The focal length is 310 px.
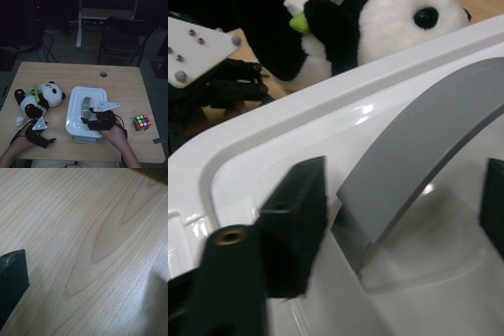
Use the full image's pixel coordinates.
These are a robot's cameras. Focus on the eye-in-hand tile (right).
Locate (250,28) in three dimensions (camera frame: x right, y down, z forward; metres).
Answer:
(-0.077, -0.127, 0.288)

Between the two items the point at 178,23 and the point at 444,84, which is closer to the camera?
the point at 444,84

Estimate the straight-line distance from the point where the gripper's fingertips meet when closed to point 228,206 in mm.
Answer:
82

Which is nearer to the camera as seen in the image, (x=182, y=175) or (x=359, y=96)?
(x=182, y=175)

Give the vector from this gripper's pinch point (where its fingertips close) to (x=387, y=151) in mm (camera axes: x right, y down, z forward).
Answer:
(-4, -12, 2)

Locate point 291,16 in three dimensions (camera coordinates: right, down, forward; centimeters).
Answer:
(-3.9, -13.6, 27.8)

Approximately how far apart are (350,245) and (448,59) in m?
0.132

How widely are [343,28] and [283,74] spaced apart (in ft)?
0.242

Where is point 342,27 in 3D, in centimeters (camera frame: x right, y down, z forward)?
(0.6, -12.6, 27.3)

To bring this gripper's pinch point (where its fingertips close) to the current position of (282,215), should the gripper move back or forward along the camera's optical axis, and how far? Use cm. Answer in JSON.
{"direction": "back", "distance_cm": 4.0}

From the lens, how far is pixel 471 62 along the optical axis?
7.05 inches

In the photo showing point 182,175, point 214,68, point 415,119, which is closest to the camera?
point 415,119

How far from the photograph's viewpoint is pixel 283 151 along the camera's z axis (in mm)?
162

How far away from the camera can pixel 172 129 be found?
0.806 ft

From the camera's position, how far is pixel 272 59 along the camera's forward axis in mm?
298

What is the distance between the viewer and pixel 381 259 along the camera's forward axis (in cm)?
12.5

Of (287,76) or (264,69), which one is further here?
(264,69)

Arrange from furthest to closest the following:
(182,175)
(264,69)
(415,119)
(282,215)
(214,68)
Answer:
(264,69)
(214,68)
(182,175)
(415,119)
(282,215)

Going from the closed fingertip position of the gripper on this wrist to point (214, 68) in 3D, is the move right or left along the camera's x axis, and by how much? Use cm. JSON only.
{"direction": "left", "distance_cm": 11.2}

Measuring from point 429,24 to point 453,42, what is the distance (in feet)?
0.320

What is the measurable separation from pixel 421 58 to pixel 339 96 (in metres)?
0.058

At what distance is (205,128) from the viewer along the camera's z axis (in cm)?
29.5

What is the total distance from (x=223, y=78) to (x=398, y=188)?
23.5cm

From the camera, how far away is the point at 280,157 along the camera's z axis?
16.1cm

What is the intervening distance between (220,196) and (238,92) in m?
0.159

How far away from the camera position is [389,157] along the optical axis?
11.0 cm

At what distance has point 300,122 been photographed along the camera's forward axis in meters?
0.169
